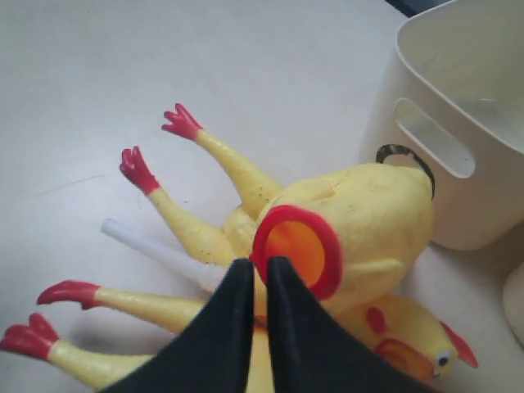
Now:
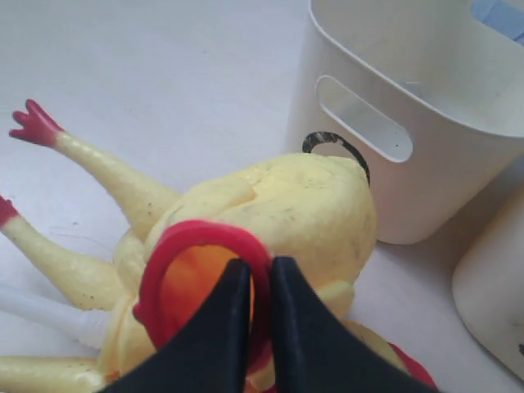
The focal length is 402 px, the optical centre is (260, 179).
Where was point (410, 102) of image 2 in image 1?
[475, 128]
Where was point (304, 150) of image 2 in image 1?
[377, 158]
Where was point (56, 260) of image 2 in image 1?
[184, 224]
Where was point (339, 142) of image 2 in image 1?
[410, 154]
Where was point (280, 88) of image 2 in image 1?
[360, 101]
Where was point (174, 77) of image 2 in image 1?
[269, 86]
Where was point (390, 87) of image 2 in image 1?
[459, 114]
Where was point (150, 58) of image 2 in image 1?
[249, 68]
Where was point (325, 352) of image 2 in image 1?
on the gripper
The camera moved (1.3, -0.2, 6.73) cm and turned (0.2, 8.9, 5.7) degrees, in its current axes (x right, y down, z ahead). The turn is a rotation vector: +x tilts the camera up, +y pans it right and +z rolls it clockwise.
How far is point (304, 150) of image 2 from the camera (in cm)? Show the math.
In image 1: (377, 158)
Lens distortion: small
Corrected for the turn = (377, 158) rotated by (-0.2, -8.9, -5.7) degrees = (309, 152)
Shift in x = 309 - 304 = 5 px, too small to triangulate
Depth ≈ 33.6 cm
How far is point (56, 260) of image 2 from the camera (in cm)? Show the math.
In image 1: (184, 224)
Lens distortion: small
Corrected for the turn = (184, 224) rotated by (-0.2, -8.9, -5.7) degrees = (122, 238)
Shift in x = 122 - 56 = 66 px
Pixels from centre = 122 - 260 = -138 px
Depth = (focal length * move right - pixels from centre * move ahead) / shift = (402 * 1.3 - (-138) * 6.73) / 66 = (522.6 - (-928.74)) / 66 = 1451.34 / 66 = 22.0 cm
